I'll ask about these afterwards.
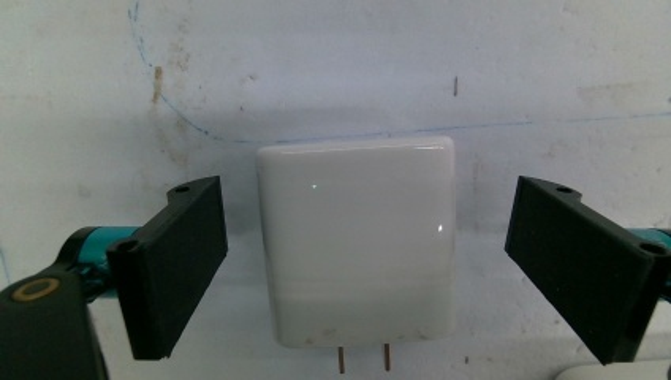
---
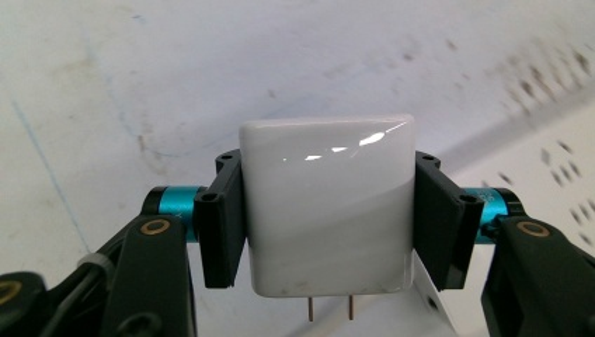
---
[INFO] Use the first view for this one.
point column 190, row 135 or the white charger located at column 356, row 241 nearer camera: the white charger located at column 356, row 241
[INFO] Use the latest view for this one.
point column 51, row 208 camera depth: 0.18 m
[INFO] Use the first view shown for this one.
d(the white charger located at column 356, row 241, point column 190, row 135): 0.06 m
